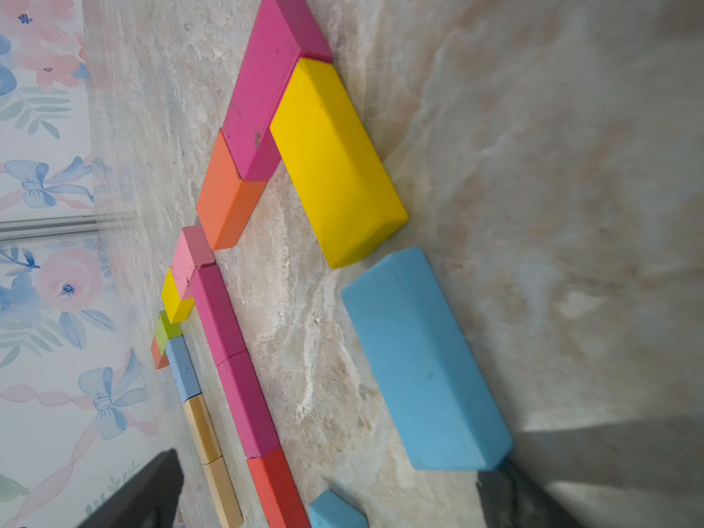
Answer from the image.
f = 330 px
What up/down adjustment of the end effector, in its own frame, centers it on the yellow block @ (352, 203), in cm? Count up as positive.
6.4

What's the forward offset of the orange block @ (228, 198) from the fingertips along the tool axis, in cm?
10.3

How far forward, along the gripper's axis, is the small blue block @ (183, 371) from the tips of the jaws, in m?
0.196

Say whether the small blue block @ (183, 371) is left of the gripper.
Yep.

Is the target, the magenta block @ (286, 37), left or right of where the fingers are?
left

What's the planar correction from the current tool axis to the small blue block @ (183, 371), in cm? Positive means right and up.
-15.7, -13.3

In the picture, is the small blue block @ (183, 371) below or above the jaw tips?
Above.

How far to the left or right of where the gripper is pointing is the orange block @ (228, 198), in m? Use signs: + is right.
-0.056

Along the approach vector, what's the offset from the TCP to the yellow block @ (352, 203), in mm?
39

